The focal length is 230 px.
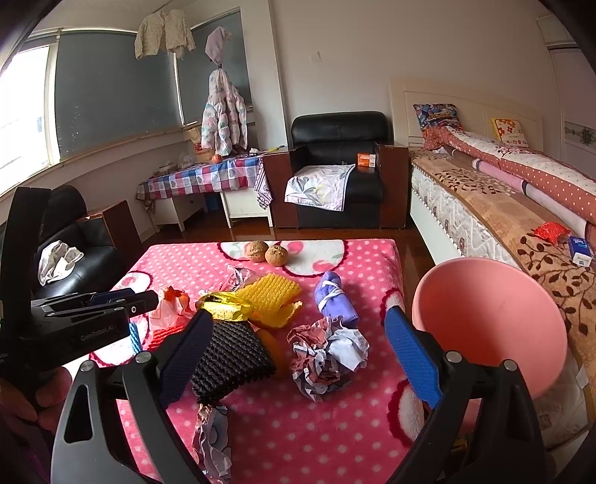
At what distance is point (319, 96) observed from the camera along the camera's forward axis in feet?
5.60

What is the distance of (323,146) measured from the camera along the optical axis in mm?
1700

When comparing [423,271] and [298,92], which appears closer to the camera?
[423,271]

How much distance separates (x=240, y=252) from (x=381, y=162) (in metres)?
1.13

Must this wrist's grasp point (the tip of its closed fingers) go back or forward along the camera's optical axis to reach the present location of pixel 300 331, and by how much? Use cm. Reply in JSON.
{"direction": "forward", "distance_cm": 9.1}

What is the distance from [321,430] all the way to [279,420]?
38mm

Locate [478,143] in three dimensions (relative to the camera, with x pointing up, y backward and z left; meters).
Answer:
(0.506, -0.796, -0.890)

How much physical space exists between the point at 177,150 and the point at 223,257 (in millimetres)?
2346

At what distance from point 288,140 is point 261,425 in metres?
2.07

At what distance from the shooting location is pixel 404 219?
1373mm

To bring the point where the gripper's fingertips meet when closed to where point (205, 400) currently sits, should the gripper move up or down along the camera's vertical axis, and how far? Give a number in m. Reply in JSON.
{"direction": "down", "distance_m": 0.086}

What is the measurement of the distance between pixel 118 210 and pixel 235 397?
46.78 inches

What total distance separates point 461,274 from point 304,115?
6.498ft

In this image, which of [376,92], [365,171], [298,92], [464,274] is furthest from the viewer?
[298,92]

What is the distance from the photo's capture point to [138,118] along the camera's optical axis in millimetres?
1538

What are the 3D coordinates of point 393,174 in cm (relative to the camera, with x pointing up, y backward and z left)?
(42.5, -125.0, -56.4)

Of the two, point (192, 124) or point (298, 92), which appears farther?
point (192, 124)

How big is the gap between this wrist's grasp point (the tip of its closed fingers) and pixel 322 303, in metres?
0.14

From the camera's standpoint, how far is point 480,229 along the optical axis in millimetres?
504

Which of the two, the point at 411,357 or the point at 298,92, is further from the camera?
the point at 298,92

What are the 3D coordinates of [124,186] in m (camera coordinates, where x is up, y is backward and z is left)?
(0.524, -1.543, 1.541)

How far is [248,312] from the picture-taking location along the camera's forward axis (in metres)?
0.24

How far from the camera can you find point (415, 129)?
1520 mm

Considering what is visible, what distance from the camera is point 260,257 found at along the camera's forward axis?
0.38 meters

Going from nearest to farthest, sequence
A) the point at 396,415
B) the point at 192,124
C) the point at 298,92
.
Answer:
the point at 396,415
the point at 298,92
the point at 192,124

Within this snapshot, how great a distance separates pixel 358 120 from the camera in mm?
1606

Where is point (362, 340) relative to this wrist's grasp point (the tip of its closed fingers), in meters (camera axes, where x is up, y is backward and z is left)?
(-0.044, -0.047, -0.052)
